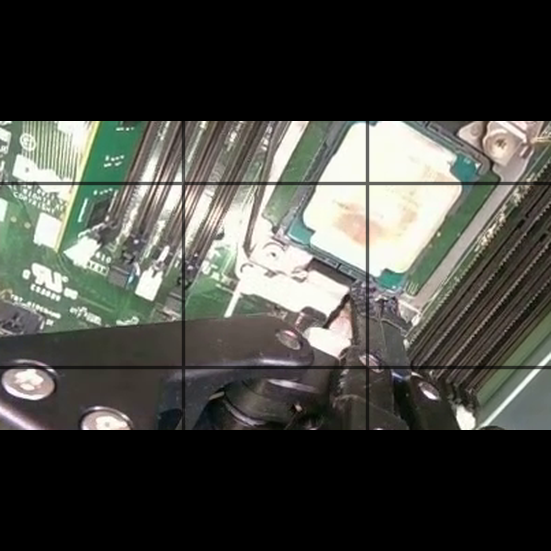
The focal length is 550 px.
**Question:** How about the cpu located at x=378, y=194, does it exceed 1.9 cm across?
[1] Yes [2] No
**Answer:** 1

